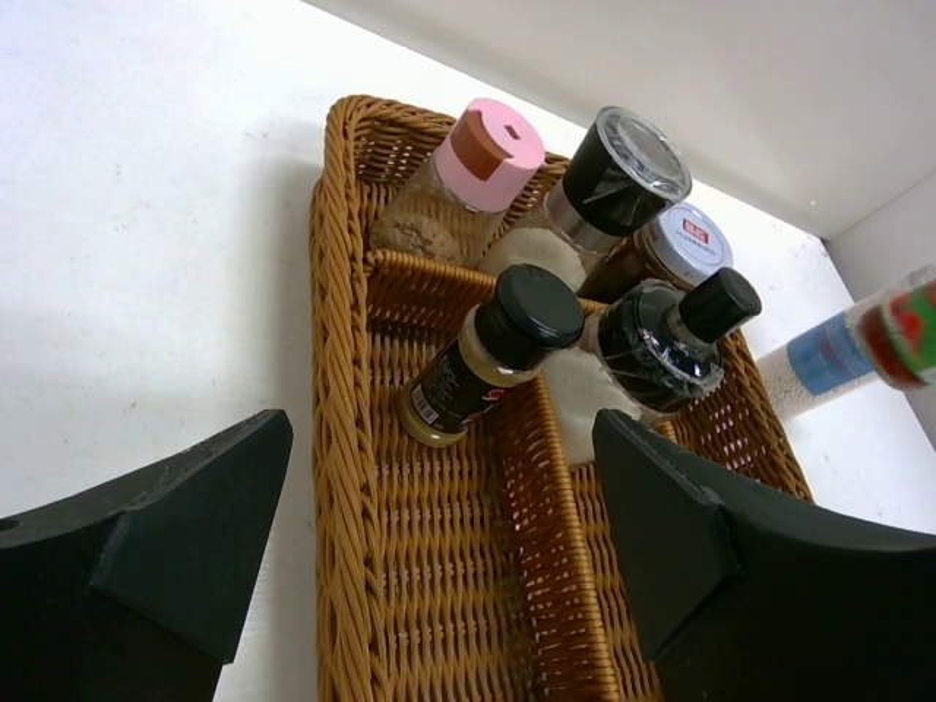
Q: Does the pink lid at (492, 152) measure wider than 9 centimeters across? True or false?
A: false
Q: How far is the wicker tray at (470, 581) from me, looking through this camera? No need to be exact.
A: ~27 centimeters
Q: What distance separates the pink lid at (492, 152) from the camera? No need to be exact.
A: ~27 centimeters
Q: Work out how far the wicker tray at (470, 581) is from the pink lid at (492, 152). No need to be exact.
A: ~20 centimeters
